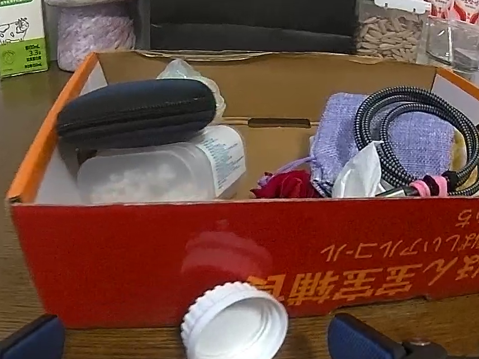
> Turning the camera which way, right or left, would succeed in moving the milk carton at (17, 3) toward the centre of the frame?
left
> Which side of the image, left or right, is farther from the dark zip case at (140, 112)?
right
